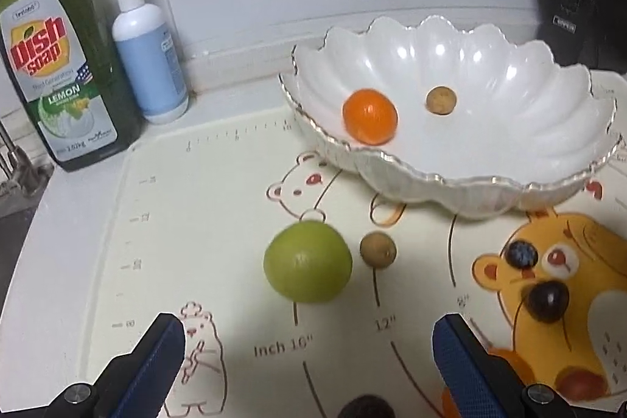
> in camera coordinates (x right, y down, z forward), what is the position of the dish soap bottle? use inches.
(-9.1, -5.7, 10.6)
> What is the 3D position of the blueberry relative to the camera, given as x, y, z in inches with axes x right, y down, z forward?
(5.3, 0.9, 8.2)
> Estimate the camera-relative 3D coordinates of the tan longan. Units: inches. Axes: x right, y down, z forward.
(1.6, 0.7, 8.6)
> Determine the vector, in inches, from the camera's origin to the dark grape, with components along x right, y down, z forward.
(5.3, 1.8, 6.9)
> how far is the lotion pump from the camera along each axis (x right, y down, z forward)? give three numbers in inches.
(-6.3, -6.7, 12.9)
